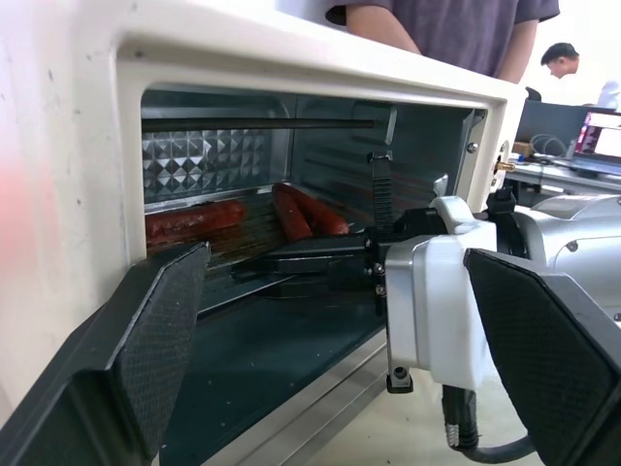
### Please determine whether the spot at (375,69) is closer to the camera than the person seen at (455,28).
yes

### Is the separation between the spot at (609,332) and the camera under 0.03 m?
no

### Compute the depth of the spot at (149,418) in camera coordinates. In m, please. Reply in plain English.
The spot at (149,418) appears at a camera distance of 0.067 m.

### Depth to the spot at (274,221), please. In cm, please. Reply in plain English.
Measured from the camera, the spot at (274,221) is 40.8 cm away.

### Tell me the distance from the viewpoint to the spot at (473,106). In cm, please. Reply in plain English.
From the viewpoint of this photo, the spot at (473,106) is 24.0 cm away.

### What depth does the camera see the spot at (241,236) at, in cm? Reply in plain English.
Relative to the camera, the spot at (241,236) sits at a depth of 37.3 cm.

